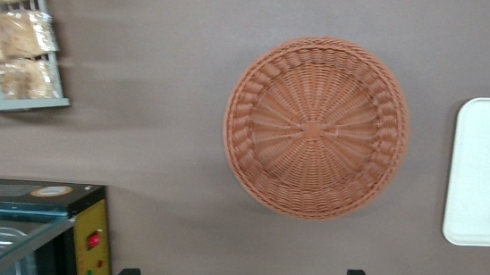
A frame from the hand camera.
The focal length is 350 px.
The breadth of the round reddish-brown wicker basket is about 0.290m.
